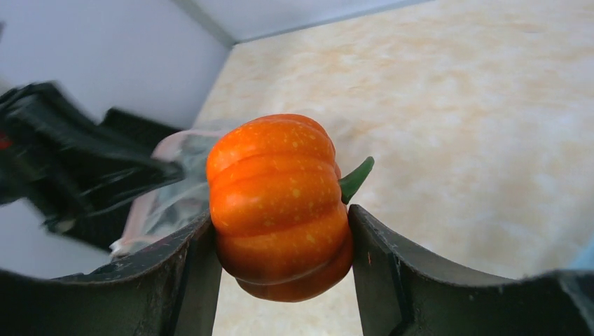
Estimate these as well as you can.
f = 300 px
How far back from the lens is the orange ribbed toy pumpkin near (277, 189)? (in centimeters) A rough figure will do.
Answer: 10 centimeters
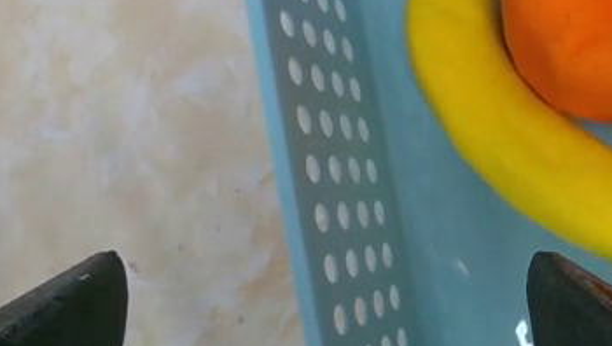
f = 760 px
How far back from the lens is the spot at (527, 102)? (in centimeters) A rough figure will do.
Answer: 23 centimeters
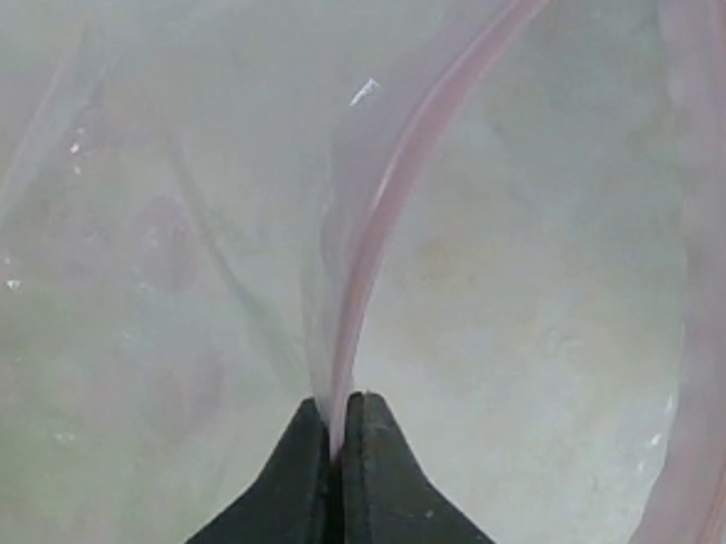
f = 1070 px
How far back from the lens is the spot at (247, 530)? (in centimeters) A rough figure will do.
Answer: 10 centimeters
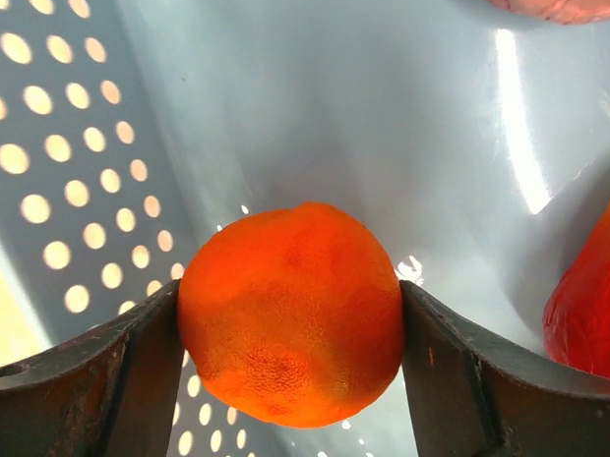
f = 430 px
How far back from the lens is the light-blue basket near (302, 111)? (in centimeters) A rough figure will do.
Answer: 16 centimeters
